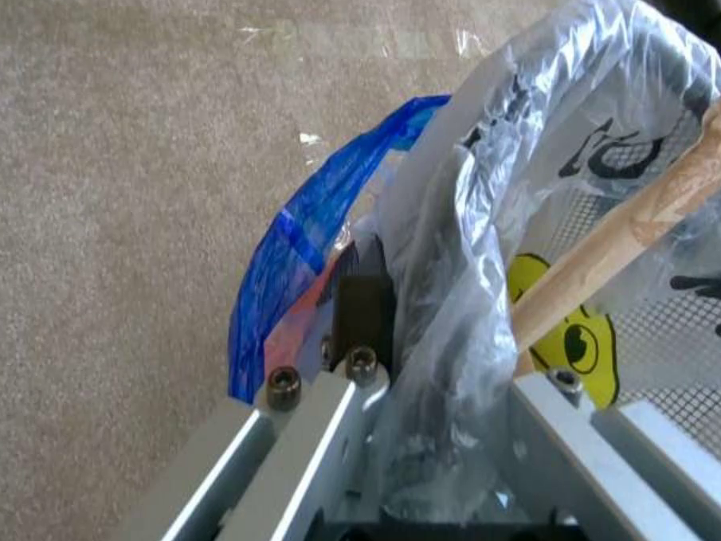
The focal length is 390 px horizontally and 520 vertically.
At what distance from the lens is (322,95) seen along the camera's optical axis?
51.0cm

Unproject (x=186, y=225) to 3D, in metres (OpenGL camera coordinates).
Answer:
(-0.169, 0.033, -0.379)

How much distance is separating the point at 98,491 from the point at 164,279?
13.7cm

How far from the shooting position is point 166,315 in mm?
351

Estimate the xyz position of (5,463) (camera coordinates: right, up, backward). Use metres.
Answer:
(-0.252, -0.103, -0.274)

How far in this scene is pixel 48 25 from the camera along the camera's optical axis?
0.356m

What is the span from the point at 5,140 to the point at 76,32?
4.12 inches

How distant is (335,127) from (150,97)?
0.710 ft

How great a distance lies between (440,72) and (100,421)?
23.62 inches

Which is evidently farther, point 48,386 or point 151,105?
point 151,105

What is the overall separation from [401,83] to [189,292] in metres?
0.398

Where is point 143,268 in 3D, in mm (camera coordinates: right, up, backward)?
(-196, 1, -349)

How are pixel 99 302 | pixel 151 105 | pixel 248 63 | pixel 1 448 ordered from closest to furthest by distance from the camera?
1. pixel 1 448
2. pixel 99 302
3. pixel 151 105
4. pixel 248 63

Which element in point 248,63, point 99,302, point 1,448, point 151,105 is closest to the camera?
point 1,448

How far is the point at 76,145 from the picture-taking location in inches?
13.55

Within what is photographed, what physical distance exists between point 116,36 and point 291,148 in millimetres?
193

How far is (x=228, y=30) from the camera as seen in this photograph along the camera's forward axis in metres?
0.458

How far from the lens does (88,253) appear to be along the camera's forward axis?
0.330 metres

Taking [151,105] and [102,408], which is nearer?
[102,408]

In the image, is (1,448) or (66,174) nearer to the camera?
(1,448)

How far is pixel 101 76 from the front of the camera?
0.370 metres

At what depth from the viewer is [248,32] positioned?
1.550ft

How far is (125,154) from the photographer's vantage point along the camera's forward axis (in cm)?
36.4
